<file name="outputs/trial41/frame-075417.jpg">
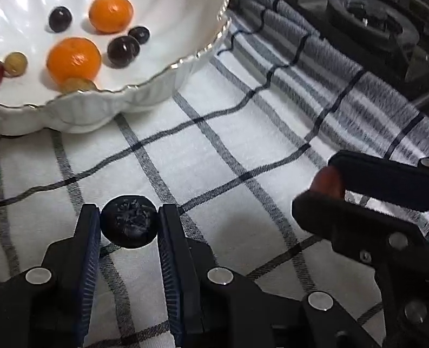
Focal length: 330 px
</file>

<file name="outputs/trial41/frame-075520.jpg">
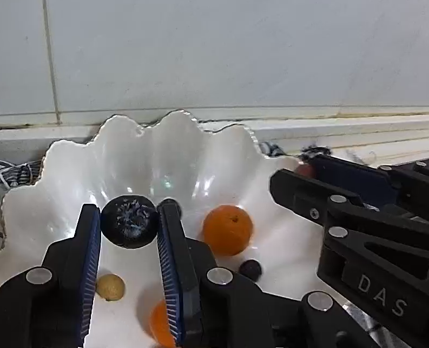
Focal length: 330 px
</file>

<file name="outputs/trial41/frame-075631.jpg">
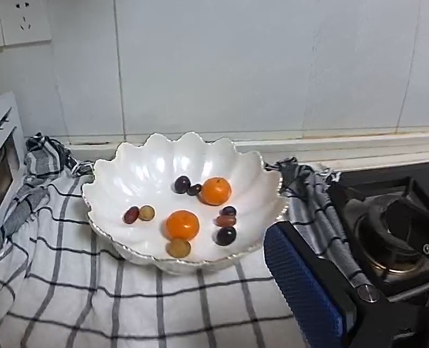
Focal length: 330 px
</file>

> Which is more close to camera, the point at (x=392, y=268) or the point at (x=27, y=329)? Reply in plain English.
The point at (x=27, y=329).
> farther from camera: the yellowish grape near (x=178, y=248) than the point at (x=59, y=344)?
Yes.
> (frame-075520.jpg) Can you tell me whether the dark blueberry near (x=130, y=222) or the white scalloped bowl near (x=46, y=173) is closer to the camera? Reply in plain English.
The closer one is the dark blueberry.
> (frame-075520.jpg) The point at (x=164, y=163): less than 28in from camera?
Yes.
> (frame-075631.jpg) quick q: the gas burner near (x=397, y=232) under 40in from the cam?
Yes.
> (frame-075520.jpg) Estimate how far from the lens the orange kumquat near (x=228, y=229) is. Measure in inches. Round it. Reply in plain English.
It's 11in away.
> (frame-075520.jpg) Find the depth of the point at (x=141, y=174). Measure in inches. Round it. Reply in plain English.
Its depth is about 12in.
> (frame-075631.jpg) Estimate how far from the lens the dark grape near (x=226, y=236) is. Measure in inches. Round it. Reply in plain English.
About 18in from the camera.
